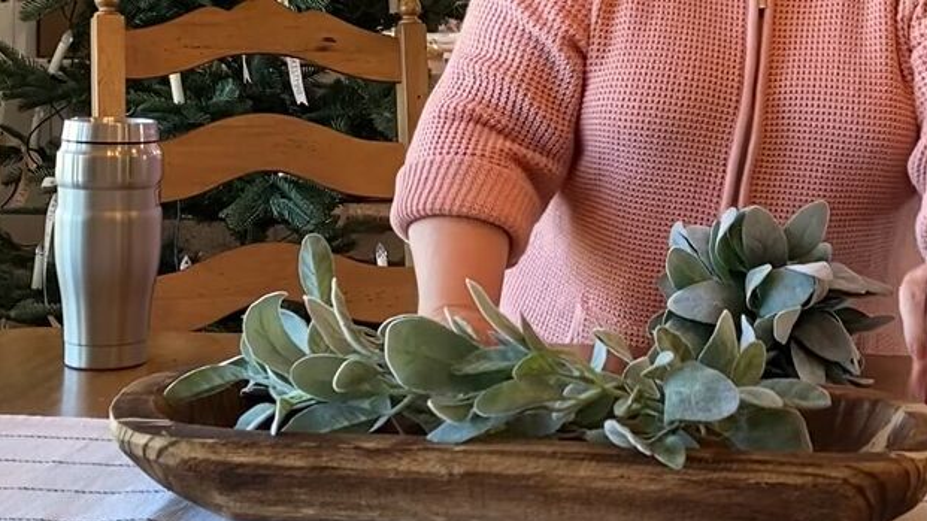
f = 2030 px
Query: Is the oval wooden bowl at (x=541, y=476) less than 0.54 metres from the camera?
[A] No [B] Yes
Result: A
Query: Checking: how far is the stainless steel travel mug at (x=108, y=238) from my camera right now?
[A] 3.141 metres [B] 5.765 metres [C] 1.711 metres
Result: C
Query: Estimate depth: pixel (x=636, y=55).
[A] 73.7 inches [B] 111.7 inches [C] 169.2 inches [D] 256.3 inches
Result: A
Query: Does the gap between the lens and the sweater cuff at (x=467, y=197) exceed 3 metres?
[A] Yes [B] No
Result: B
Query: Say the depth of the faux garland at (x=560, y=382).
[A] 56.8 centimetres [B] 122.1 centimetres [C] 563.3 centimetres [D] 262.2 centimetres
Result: B
